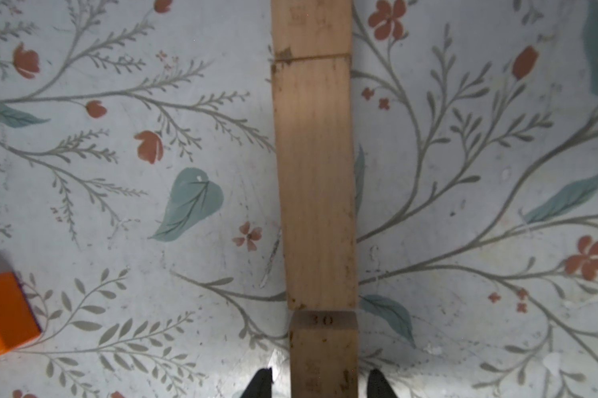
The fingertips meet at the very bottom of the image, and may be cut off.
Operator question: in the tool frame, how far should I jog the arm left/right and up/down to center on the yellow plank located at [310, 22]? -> left 0.4 cm / up 10.4 cm
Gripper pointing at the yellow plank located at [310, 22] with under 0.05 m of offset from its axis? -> no
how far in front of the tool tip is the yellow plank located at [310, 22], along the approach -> 3.4 cm
